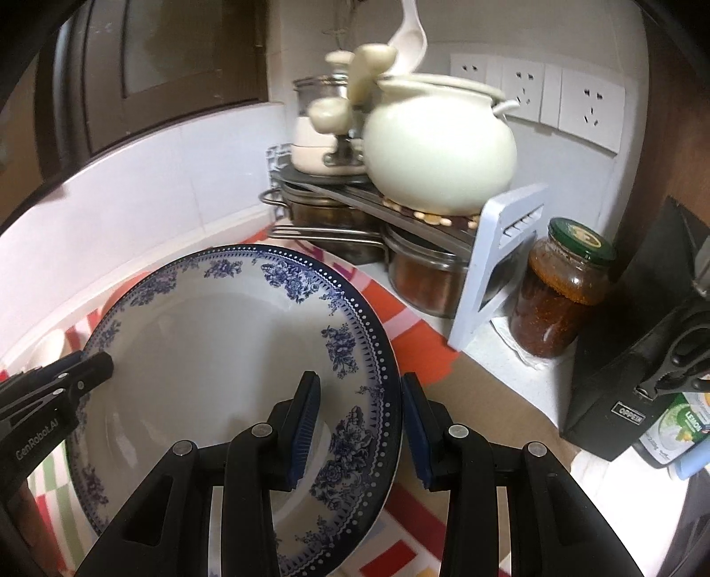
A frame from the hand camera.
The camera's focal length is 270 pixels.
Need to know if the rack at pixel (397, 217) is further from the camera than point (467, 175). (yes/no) Yes
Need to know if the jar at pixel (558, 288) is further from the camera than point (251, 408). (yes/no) Yes
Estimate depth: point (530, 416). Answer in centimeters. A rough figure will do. 20 cm
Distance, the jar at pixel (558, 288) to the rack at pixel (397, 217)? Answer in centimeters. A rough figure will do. 16 cm
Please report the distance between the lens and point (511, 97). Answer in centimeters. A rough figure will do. 22 cm
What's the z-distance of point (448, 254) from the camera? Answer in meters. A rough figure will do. 0.24 m
